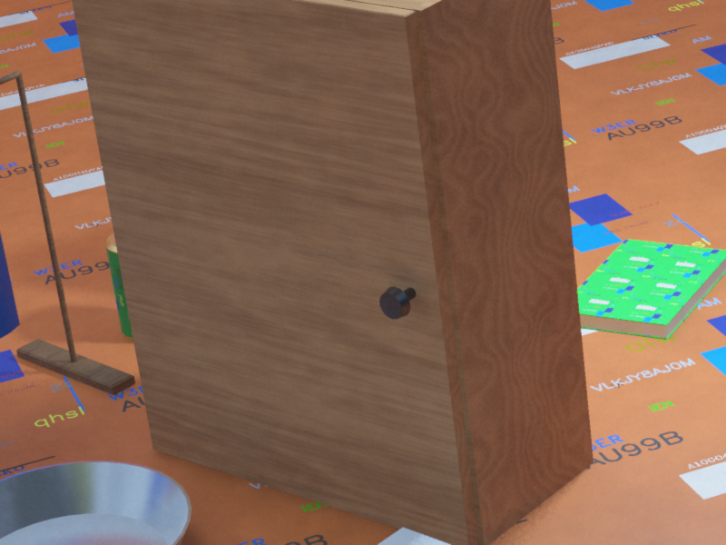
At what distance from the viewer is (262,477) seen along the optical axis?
2242 millimetres

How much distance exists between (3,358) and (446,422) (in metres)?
0.690

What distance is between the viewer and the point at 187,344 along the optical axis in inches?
88.00

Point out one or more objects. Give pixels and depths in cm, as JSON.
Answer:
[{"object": "book", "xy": [649, 288], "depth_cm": 249.0}]

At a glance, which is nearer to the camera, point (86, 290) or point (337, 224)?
point (337, 224)

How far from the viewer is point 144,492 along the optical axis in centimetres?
221.2

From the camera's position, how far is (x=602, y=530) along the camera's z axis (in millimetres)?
2105

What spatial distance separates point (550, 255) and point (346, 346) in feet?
0.639

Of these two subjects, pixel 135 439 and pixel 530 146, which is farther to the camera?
pixel 135 439

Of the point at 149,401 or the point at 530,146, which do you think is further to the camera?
the point at 149,401

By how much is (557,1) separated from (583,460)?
131.8 cm

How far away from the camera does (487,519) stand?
6.885ft

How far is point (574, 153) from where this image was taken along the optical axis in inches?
113.63

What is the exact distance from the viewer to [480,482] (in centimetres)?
208.0

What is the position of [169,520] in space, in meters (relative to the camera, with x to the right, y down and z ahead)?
(-0.175, 0.224, 2.177)

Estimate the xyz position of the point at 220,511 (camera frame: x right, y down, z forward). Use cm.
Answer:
(-13.2, 22.0, 221.6)

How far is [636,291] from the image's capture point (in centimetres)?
248.8

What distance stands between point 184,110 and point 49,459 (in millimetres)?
433
